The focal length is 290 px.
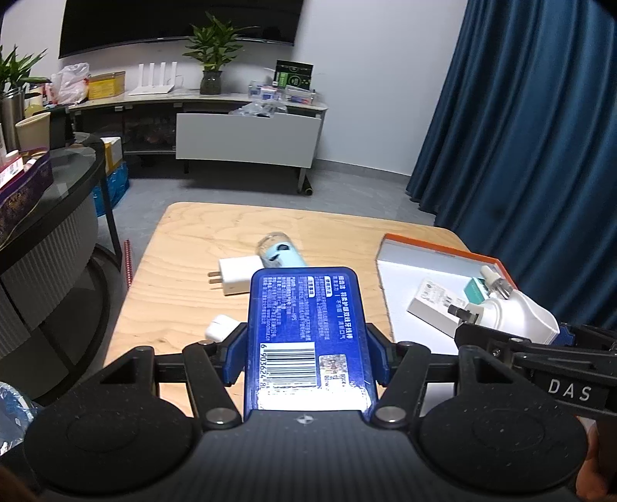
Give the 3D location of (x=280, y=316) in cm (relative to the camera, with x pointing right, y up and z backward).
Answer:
(-1.3, -2.3, -12.8)

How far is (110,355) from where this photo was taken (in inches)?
8.72

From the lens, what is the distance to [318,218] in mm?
489

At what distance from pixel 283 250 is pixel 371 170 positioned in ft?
5.250

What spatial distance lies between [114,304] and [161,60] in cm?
126.0

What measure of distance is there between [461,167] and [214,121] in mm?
1169

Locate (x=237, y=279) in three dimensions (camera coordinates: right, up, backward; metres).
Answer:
(-0.077, -0.016, -0.308)

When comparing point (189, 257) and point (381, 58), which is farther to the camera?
point (381, 58)

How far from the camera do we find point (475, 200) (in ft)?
3.889

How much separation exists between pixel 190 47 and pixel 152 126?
420mm

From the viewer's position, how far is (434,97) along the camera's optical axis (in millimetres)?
1416

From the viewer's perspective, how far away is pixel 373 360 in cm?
11.7

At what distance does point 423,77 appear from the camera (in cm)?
133.0

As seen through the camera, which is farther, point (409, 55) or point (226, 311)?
point (409, 55)

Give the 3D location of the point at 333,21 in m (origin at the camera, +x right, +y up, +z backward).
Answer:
(0.136, 1.284, -1.103)

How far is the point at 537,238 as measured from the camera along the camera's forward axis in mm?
865

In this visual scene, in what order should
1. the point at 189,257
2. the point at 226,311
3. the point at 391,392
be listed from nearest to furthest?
the point at 391,392 < the point at 226,311 < the point at 189,257

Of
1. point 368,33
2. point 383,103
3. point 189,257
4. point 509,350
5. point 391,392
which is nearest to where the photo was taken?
point 391,392

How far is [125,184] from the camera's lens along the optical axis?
43.99 inches

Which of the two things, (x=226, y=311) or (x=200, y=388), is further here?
(x=226, y=311)

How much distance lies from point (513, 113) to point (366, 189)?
0.955m

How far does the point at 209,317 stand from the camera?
290 millimetres

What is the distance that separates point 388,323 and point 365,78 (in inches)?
59.85
